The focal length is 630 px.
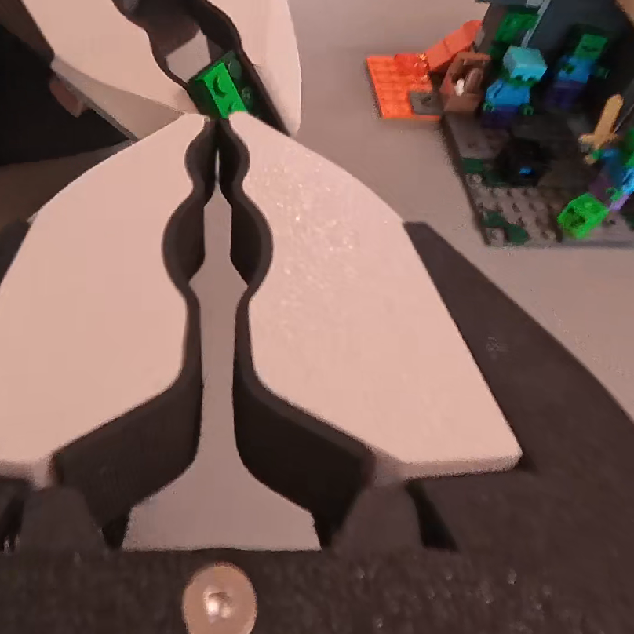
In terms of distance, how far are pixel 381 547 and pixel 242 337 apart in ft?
0.089

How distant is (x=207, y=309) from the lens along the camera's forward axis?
255 millimetres

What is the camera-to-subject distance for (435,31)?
37.2 centimetres

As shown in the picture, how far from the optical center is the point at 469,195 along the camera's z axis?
0.309m

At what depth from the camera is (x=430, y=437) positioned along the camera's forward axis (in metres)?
0.074

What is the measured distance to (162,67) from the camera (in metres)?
0.151

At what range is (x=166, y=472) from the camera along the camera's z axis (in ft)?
0.259

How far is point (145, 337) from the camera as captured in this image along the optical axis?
7.8 cm

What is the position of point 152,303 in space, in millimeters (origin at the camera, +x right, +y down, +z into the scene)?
(-21, -2, 81)

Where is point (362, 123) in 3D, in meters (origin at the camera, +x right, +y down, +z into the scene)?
(0.023, -0.101, 0.322)

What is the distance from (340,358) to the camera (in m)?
0.079
